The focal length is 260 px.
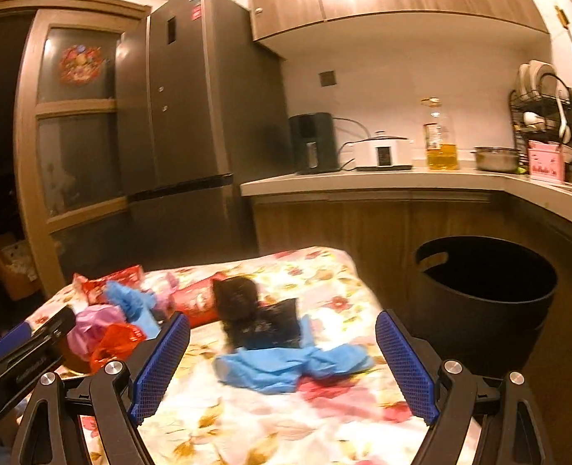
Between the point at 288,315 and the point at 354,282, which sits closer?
the point at 288,315

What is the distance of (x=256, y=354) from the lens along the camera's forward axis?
0.233 meters

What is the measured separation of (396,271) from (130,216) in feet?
4.602

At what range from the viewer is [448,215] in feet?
2.409

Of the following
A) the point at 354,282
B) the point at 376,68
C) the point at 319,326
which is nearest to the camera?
the point at 319,326

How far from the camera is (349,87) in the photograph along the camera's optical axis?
1.239 meters

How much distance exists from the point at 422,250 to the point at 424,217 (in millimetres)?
505

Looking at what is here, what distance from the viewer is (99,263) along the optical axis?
44.40 inches

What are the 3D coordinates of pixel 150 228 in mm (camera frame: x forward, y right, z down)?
(1173, -683, -26)

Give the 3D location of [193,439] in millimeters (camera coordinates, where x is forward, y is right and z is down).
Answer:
(160, -82, 181)

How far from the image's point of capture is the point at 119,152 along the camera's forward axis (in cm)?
115.3

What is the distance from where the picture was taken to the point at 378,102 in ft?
3.922

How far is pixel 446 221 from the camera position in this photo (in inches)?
29.25

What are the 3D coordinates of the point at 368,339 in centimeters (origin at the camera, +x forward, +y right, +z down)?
(27.5, 9.9, 12.6)

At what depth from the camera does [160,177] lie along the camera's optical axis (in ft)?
3.410

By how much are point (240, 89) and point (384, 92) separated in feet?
2.483

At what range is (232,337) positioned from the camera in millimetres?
246

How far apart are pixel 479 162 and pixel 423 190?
1.724 ft

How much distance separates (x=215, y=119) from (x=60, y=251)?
0.985 m

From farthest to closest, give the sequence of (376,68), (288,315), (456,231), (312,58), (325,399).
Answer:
(312,58) > (376,68) > (456,231) > (288,315) > (325,399)

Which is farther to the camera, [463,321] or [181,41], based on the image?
[181,41]

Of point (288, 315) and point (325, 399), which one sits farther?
point (288, 315)

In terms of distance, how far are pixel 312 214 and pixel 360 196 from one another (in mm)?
192
